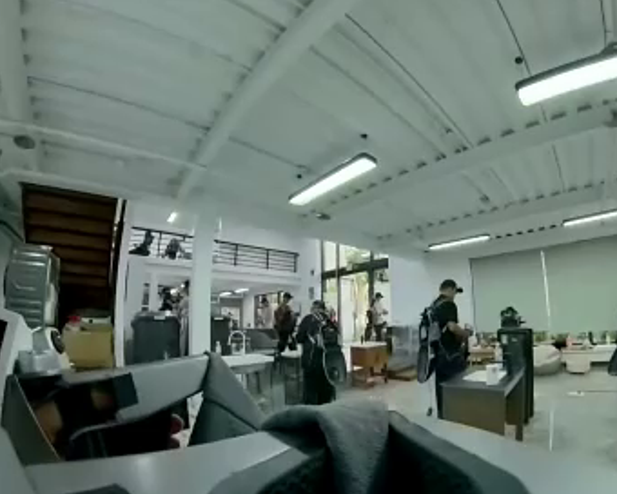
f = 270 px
How much is the distance from the spot at x=176, y=331 to the spot at x=510, y=273 in centimeters? Tell me briefly. -> Around 531 centimetres, point to point.
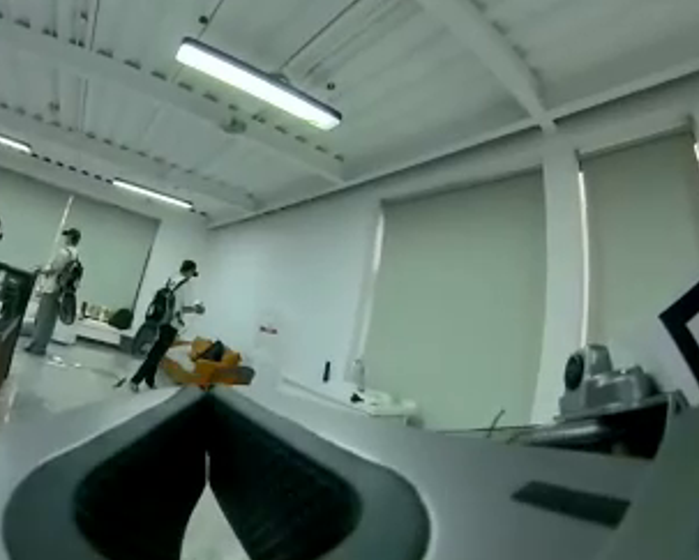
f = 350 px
How much is the distance from the spot at x=197, y=107 to the spot at x=402, y=139 in centimeters? Tell me briefly. -> Around 181 centimetres, point to point.
